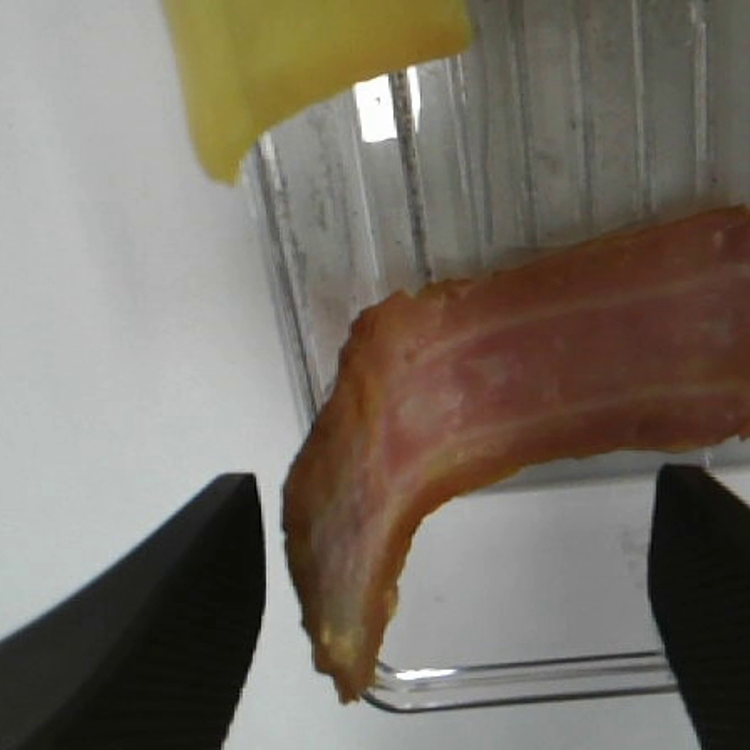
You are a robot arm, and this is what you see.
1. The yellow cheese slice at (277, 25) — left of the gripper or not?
yes
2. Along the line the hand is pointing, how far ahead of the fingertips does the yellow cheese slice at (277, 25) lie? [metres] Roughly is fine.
Counting only the direction the gripper points, the yellow cheese slice at (277, 25) is ahead of the jaw tips by 0.01m.
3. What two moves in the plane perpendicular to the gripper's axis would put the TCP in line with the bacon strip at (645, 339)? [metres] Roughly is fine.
Relative to where the gripper currently aims, the bacon strip lies 0.04m right and 0.01m up.
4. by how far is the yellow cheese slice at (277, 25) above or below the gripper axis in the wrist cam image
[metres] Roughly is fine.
In the gripper's frame, the yellow cheese slice at (277, 25) sits relative to its pointing line, up or down, at 0.07m up.
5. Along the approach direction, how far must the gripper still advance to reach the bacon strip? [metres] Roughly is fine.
Along the gripper's pointing direction, the bacon strip lies ahead of the fingertips by 0.04m.
